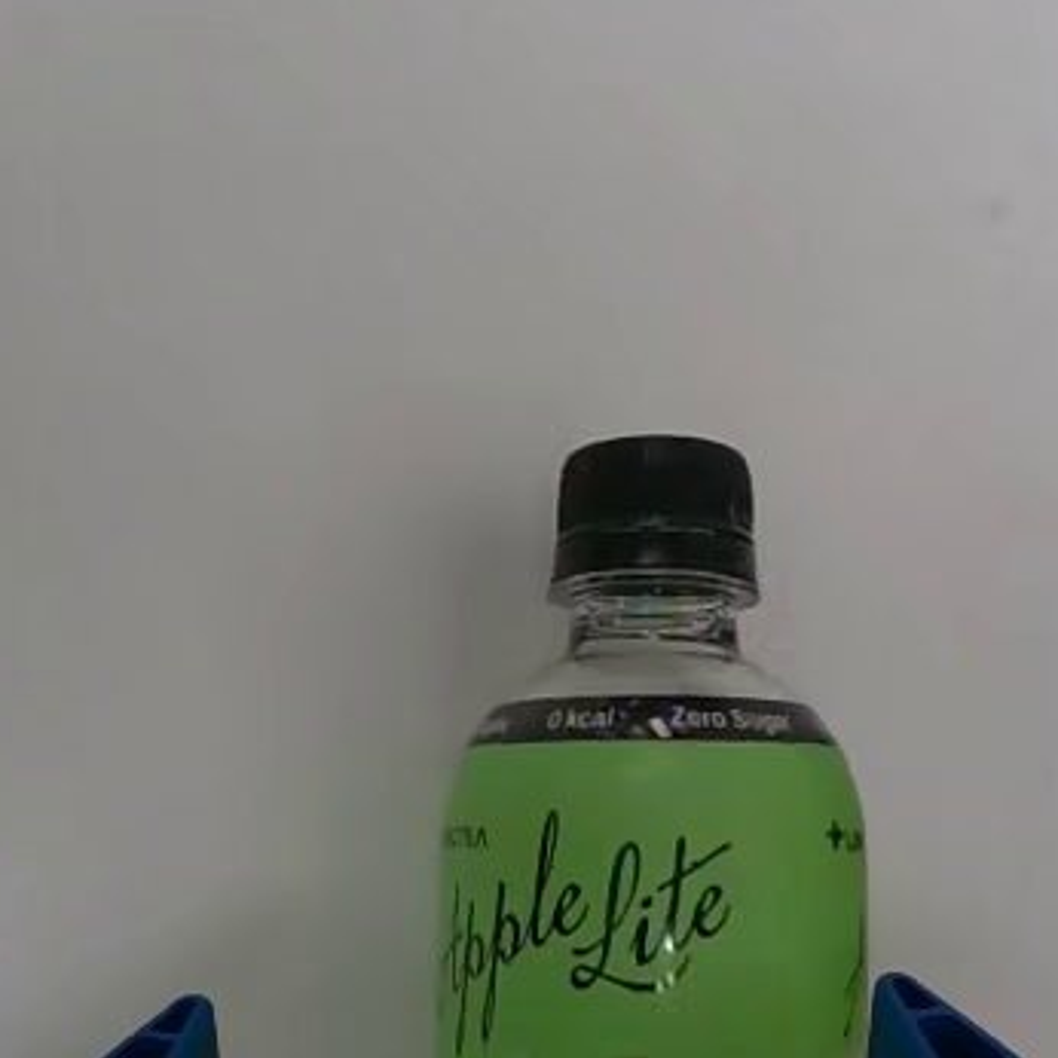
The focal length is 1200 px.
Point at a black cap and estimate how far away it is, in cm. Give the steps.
Position in the image: (610, 503)
Edges: (561, 507), (750, 519)
Size in pixels = √((750 - 561)² + (519 - 507)²) = 189 px
Actual size ≈ 2.8 cm
Depth = focal length · actual size / size in pixels = 1200 · 2.8 / 189 = 17.8 cm
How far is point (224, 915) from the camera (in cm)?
18.9
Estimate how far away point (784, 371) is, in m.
0.240
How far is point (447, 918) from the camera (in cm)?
16.7
